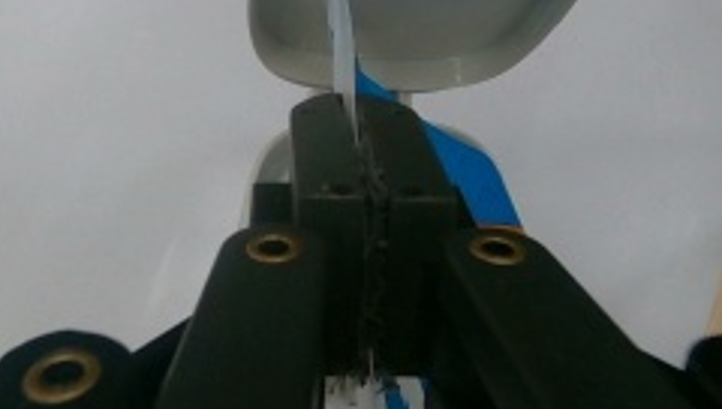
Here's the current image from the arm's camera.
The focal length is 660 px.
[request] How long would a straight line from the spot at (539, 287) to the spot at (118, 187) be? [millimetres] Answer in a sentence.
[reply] The Euclidean distance from the spot at (539, 287) to the spot at (118, 187) measures 227 millimetres.
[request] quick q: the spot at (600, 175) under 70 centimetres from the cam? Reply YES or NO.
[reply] YES
